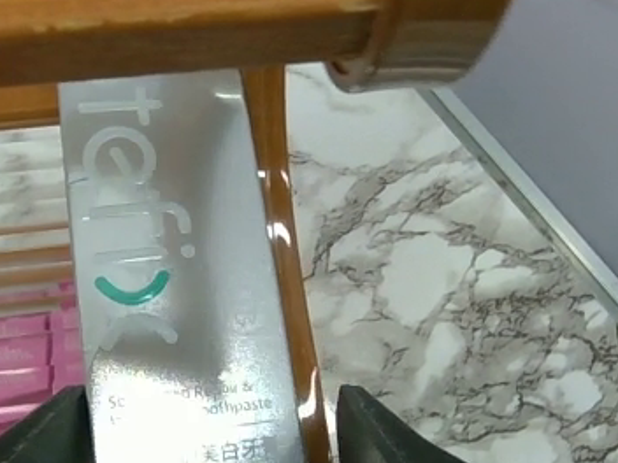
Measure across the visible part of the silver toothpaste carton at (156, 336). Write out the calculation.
Actual size ≈ 4.0 cm
Edges: (85, 344), (284, 324)
Apparent size = √((284 − 85)² + (344 − 324)²) = 200 px
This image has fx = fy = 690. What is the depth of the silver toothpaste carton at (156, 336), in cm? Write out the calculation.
Distance from the camera = focal length × actual size ÷ apparent size = 690 × 4.0 ÷ 200 = 13.8 cm
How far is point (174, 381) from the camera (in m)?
0.14
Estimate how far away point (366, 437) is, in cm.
11.4
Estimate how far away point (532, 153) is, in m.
0.40
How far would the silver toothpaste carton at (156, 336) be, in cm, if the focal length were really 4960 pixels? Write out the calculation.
Distance from the camera = focal length × actual size ÷ apparent size = 4960 × 4.0 ÷ 200 = 99.2 cm
